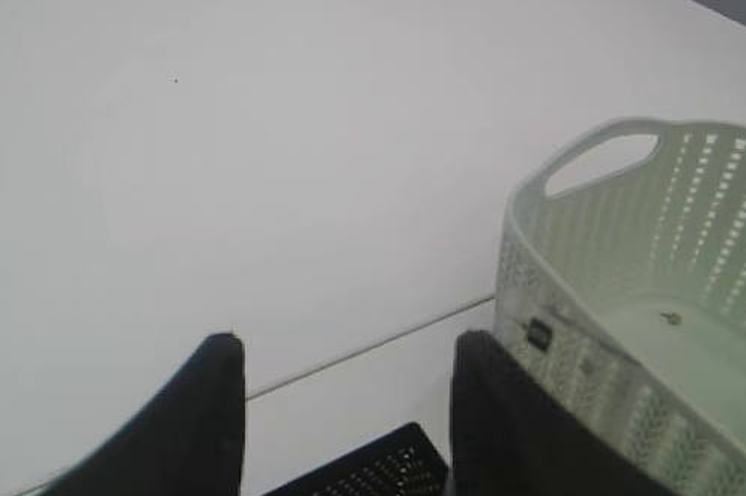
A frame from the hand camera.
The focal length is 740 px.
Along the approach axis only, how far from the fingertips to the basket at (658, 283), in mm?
216 millimeters
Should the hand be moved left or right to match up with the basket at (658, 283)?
right
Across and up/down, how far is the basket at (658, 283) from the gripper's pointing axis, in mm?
right: 150 millimeters; down: 96 millimeters
